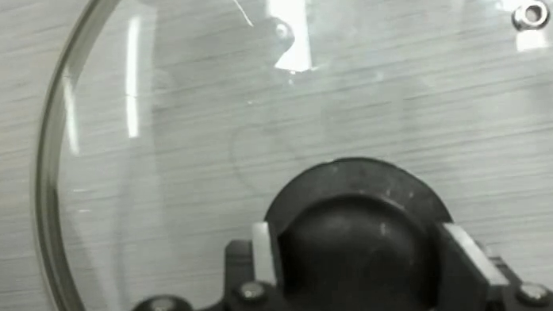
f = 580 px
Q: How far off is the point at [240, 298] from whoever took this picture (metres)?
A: approx. 0.122 m
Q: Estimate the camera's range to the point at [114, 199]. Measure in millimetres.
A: approx. 272 mm
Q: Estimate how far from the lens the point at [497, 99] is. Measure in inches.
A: approx. 9.2 in
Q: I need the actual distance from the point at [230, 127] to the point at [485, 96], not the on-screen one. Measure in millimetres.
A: approx. 103 mm
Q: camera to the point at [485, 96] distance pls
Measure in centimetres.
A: approx. 23.5 cm
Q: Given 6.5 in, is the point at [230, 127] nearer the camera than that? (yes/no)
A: no
